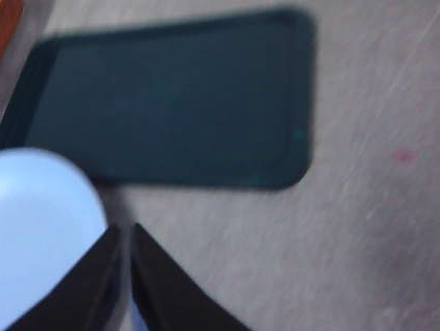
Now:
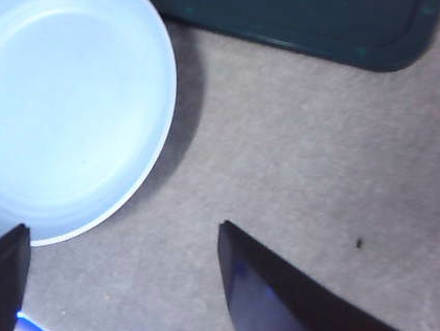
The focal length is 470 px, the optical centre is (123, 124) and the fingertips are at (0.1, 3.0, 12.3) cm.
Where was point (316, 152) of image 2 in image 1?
[244, 272]
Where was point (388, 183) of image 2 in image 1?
[313, 288]
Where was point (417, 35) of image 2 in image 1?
[297, 154]
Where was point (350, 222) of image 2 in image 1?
out of view
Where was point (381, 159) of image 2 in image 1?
[302, 267]
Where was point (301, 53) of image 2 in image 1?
[212, 187]
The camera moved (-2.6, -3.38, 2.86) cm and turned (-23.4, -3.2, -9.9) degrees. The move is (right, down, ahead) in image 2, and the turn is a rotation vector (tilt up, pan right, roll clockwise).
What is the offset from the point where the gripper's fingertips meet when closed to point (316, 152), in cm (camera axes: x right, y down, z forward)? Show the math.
Same point in image 1: (244, 272)
Lens distortion: small
With the camera's turn undone = (244, 272) rotated by (23.4, 3.2, 9.9) degrees = (256, 97)
Disparity in x = 256 − 316 = -60 px
Pixels from centre = 256 − 123 = 133 px
Depth = (focal length × move right − pixels from centre × move ahead) ÷ disparity = (470 × (-2.6) − 133 × 2.86) ÷ (-60) = (-1222 − 380.38) ÷ (-60) = -1602.38 ÷ (-60) = 26.7 cm
Right of the camera = (x − centre x) × depth ÷ focal length = (316 − 123) × 26.7 ÷ 470 = 11.0 cm
Down from the camera = (y − centre y) × depth ÷ focal length = (152 − 124) × 26.7 ÷ 470 = 1.6 cm
From the fingertips = (right, down, depth) − fingertips = (11.0, 1.6, 26.7) − (0.1, 3.0, 12.3) = (10.9, -1.4, 14.4) cm
Between the fingers? no
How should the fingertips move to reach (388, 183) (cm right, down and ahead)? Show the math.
Same point in image 1: (313, 288)
Lens distortion: small
With the camera's turn undone = (313, 288) rotated by (23.4, 3.2, 9.9) degrees = (317, 123)
Disparity in x = 317 − 388 = -71 px
Pixels from centre = 317 − 123 = 194 px
Depth = (focal length × move right − pixels from centre × move ahead) ÷ disparity = (470 × (-2.6) − 194 × 2.86) ÷ (-71) = (-1222 − 554.84) ÷ (-71) = -1776.84 ÷ (-71) = 25.0 cm
Right of the camera ≈ 13.9 cm
Down from the camera ≈ 3.2 cm
From the fingertips = (right, down, depth) − fingertips = (13.9, 3.2, 25.0) − (0.1, 3.0, 12.3) = (13.8, 0.2, 12.7) cm
Between the fingers? no
